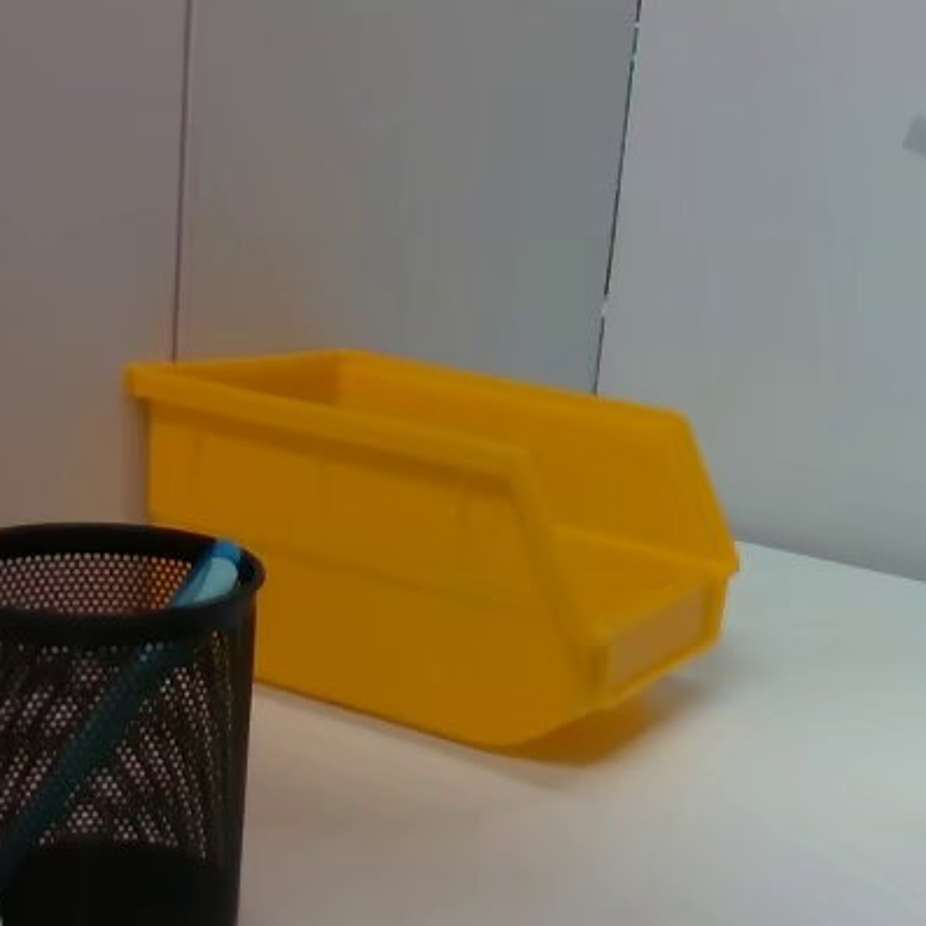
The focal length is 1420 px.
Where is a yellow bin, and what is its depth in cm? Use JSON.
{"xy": [497, 553], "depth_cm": 50.3}
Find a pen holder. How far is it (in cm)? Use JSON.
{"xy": [87, 707], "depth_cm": 33.2}
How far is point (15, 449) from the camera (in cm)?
51.6
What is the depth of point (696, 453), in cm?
61.0
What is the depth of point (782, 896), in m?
0.45
